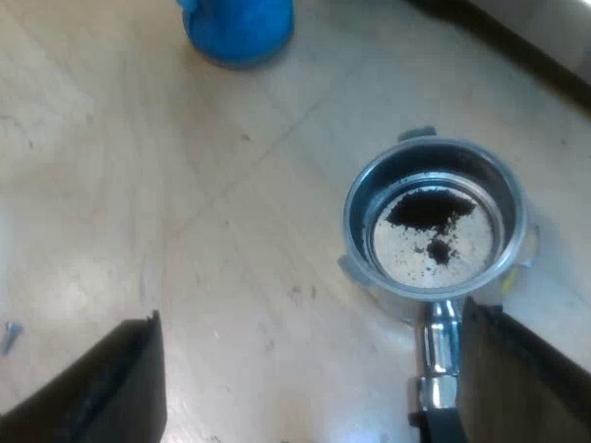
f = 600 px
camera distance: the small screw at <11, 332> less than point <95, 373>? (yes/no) no
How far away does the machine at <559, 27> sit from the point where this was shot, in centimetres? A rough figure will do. 21 centimetres
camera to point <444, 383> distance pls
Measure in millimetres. 196 millimetres
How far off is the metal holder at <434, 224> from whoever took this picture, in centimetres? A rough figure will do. 22 centimetres
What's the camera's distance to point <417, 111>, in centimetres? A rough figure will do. 26 centimetres
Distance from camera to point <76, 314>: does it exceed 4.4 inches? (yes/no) yes
